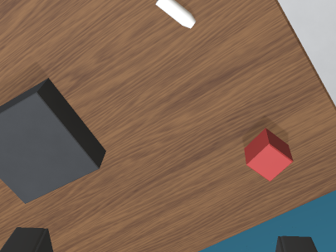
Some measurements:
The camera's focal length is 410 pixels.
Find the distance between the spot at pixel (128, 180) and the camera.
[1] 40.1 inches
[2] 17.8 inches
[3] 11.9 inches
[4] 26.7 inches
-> 2
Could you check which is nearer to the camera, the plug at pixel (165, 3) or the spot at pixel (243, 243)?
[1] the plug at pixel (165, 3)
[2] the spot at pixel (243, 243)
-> 1
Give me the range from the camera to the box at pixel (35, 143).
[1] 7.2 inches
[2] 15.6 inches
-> 2
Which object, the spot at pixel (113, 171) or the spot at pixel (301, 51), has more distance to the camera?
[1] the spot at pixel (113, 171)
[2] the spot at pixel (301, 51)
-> 1
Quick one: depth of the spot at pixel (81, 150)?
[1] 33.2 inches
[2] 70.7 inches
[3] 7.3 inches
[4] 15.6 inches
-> 4
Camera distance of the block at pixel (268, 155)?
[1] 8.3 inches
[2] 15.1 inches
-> 2
